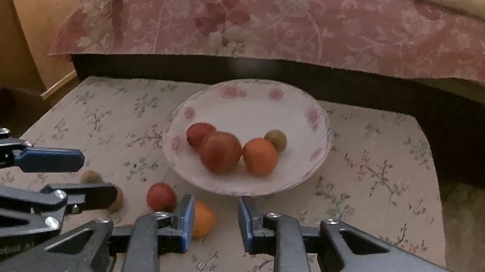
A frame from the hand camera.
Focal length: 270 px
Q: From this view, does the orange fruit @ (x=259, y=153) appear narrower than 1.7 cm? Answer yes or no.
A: No
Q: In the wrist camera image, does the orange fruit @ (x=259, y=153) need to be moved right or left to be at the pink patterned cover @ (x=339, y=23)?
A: Right
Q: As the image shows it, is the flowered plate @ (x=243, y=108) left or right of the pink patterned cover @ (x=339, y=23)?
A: Left
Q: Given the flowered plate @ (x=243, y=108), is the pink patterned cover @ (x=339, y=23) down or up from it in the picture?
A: Up
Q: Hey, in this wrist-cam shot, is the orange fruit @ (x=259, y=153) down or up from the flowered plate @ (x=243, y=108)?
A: Down
